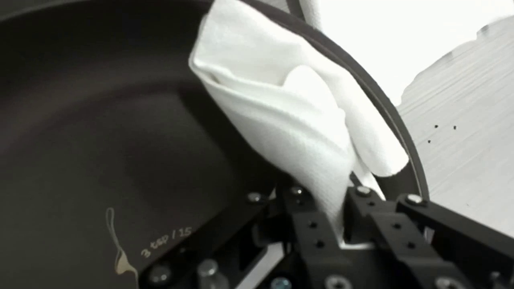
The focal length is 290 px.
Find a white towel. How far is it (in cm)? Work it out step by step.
Pixel: (293, 101)
Endpoints: (251, 145), (336, 65)
Apparent span = √((336 - 251)² + (145 - 65)²) = 117 px
Physical span ≈ 5.6 cm
Depth = focal length × physical span / apparent span = 290 × 5.6 / 117 = 13.9 cm
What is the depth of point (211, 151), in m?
0.20
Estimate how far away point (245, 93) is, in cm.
13.0
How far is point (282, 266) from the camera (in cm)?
9.0
